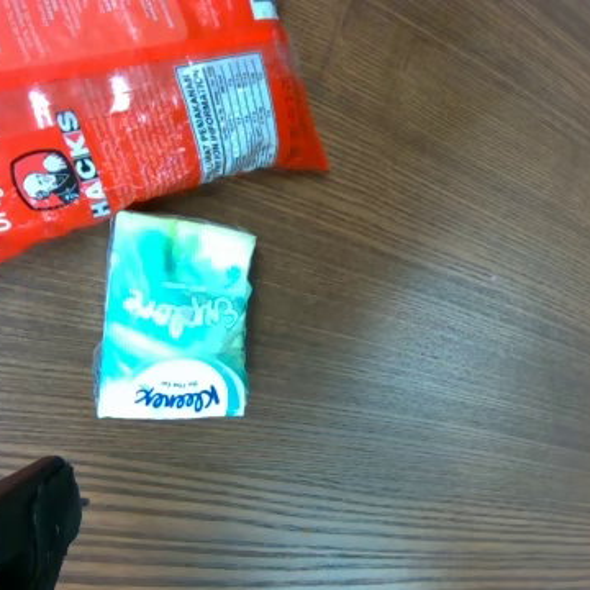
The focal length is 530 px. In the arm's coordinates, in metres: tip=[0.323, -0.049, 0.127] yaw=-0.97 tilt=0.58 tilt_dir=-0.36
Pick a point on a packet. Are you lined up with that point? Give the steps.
Packet: pixel (172, 376)
Going straight down, the gripper lands at: (195, 350)
Offset right in the image ≈ -0.008 m
Offset up in the image ≈ -0.008 m
Image right, in the arm's axes = (cos(yaw), sin(yaw)) = (cos(-0.97), sin(-0.97)) = (0.565, -0.825)
Image up, in the arm's axes = (-sin(yaw), cos(yaw)) = (0.825, 0.565)
Move = offset right × image right + offset up × image up = -0.008 × (0.565, -0.825) + (-0.008) × (0.825, 0.565) = (-0.011, 0.002) m
Target = tip + move = (0.323, -0.049) + (-0.011, 0.002) = (0.312, -0.047) m
Distance to move = √((-0.011)² + 0.002²) = 0.011 m
Lined up (within 0.02 m)? 0.011 < 0.02, so yes
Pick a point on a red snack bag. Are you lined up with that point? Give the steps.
Red snack bag: pixel (77, 105)
Going straight down, the gripper lands at: (195, 350)
Offset right in the image ≈ -0.034 m
Offset up in the image ≈ 0.081 m
Image right, in the arm's axes = (cos(yaw), sin(yaw)) = (cos(-0.97), sin(-0.97)) = (0.565, -0.825)
Image up, in the arm's axes = (-sin(yaw), cos(yaw)) = (0.825, 0.565)
Move = offset right × image right + offset up × image up = -0.034 × (0.565, -0.825) + 0.081 × (0.825, 0.565) = (0.048, 0.074) m
Target = tip + move = (0.323, -0.049) + (0.048, 0.074) = (0.371, 0.025) m
Distance to move = √(0.048² + 0.074²) = 0.088 m
Lined up (within 0.02 m)? 0.088 ≥ 0.02, so no
